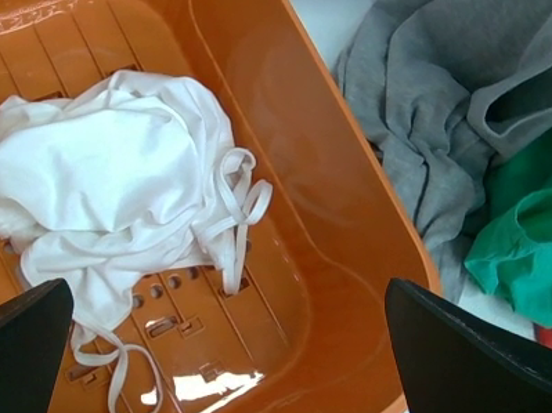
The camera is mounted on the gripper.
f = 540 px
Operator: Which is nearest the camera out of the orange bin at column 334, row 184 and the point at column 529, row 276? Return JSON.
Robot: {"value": "orange bin at column 334, row 184"}
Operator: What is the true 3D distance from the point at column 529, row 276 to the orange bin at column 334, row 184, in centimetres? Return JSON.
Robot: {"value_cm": 24.6}
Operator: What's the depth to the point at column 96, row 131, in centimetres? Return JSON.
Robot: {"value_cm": 36.0}
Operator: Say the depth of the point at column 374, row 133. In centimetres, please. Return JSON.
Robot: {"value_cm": 50.0}
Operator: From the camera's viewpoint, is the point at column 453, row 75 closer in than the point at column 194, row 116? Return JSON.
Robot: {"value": false}
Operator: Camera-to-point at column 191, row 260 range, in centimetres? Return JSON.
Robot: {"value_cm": 40.2}
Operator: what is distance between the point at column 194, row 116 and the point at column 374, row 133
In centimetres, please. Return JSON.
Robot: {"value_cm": 18.4}
